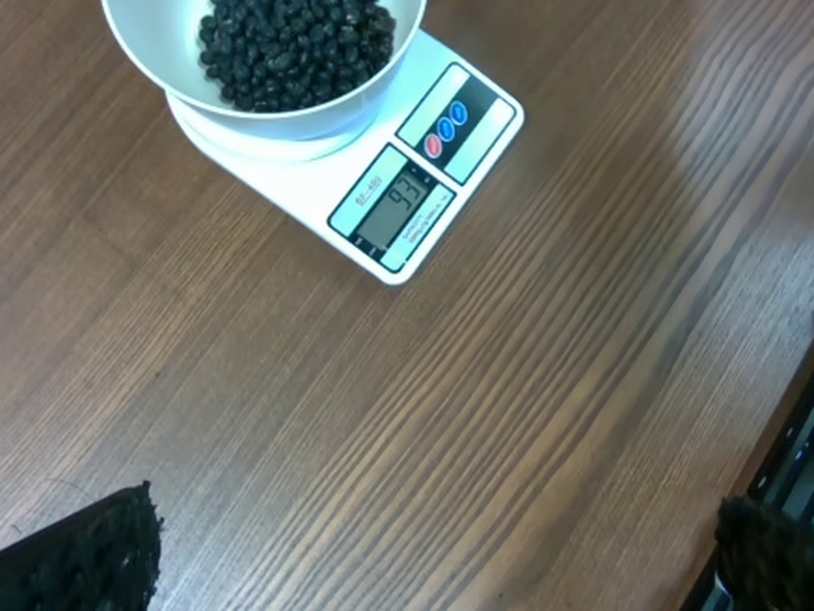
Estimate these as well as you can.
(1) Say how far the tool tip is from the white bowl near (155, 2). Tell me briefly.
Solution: About 36.0 cm from the white bowl near (155, 2).
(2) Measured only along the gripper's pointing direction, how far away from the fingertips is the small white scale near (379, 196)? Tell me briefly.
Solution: 30.2 cm more.
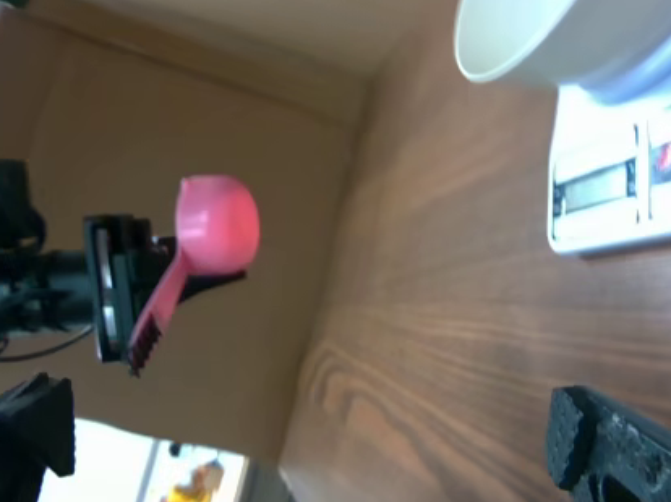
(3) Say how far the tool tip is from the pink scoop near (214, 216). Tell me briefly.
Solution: About 26.1 cm from the pink scoop near (214, 216).
